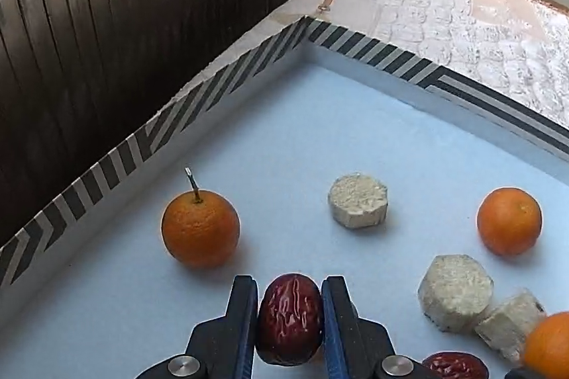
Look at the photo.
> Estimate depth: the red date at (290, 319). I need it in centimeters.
10.7 centimeters
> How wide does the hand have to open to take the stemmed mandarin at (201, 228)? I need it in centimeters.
3.3 centimeters
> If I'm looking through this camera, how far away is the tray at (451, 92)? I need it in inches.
9.2 inches
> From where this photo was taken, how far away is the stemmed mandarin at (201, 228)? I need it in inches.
6.1 inches
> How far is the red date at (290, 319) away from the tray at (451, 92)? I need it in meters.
0.190 meters
